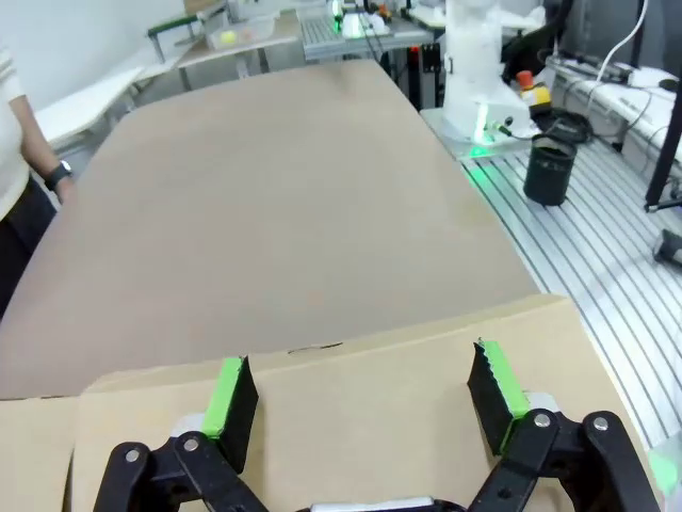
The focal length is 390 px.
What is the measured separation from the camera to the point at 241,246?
38.5 cm

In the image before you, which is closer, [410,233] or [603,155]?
[410,233]

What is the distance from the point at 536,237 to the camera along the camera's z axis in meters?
0.539

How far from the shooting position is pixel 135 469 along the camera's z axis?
7.8cm

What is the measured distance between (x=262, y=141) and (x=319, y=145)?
3.67 inches

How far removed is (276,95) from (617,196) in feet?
2.200

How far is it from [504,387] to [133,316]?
0.338 m

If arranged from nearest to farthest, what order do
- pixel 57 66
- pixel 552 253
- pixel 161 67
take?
pixel 552 253 → pixel 161 67 → pixel 57 66

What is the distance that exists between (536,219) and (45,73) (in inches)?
96.92

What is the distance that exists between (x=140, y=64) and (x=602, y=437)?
2.245 metres

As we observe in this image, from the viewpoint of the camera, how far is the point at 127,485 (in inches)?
2.83

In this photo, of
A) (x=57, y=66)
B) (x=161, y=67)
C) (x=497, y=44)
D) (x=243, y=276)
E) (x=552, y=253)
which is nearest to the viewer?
(x=243, y=276)

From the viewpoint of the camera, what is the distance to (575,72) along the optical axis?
787 millimetres

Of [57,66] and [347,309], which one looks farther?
[57,66]

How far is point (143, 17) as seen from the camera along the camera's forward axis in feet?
7.791

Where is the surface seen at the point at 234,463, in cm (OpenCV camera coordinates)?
(-3.3, 6.2, 10.6)

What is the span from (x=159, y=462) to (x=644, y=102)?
102.3 cm

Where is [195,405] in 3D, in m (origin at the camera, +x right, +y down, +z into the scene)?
(-0.068, 0.067, 0.164)

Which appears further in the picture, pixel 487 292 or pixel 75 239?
pixel 75 239

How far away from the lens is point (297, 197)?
43.3 cm

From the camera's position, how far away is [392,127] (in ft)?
1.744

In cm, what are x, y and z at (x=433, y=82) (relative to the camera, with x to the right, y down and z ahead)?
(48.8, -94.5, 185.7)

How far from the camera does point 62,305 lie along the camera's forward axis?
356mm
